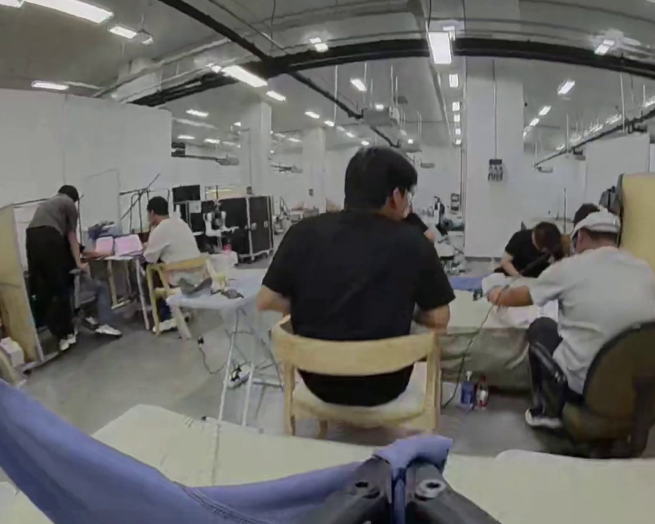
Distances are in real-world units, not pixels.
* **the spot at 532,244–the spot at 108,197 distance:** 5.20 m.
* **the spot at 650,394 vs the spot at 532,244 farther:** The spot at 532,244.
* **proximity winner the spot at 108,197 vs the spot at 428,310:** The spot at 428,310.
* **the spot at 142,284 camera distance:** 3.35 m.
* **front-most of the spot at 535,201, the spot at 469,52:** The spot at 469,52.
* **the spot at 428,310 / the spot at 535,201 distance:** 6.69 m.
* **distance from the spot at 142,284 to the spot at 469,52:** 5.53 m.
